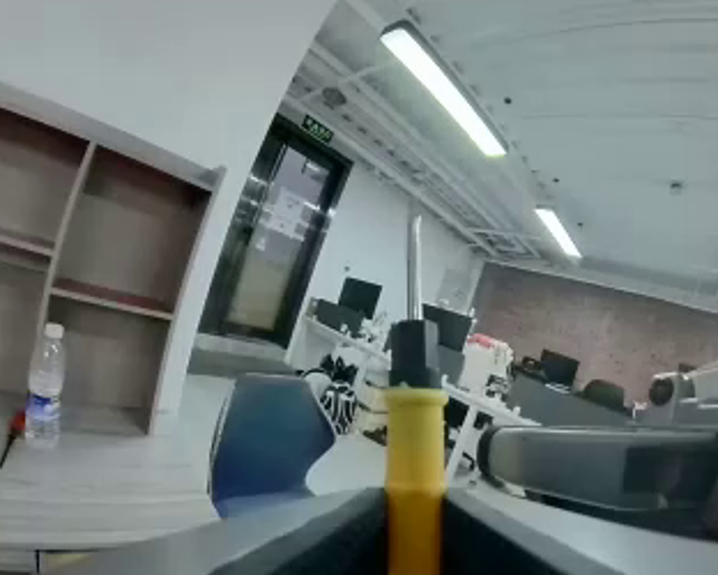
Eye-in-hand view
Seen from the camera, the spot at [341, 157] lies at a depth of 3961mm.
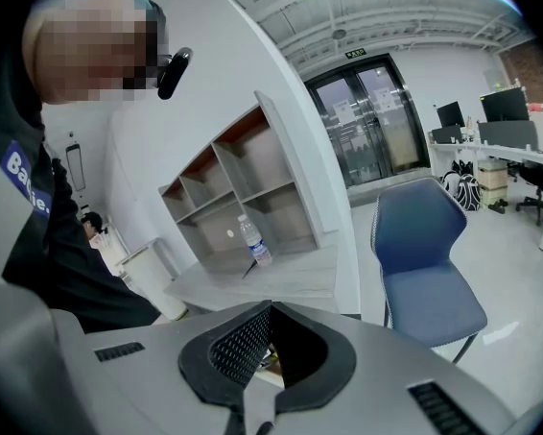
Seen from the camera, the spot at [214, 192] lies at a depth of 793mm.
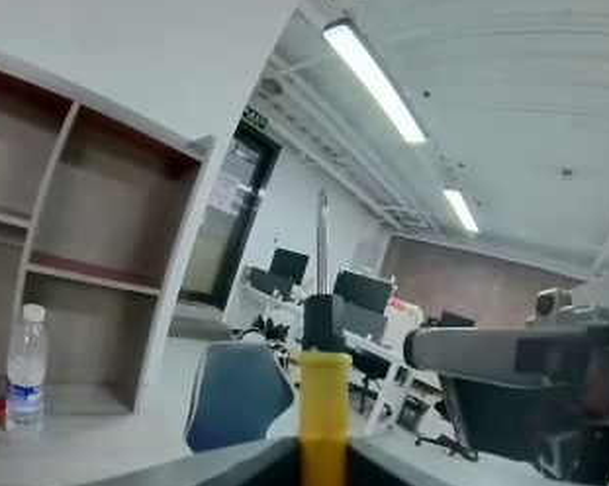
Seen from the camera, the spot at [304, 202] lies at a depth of 4353mm.
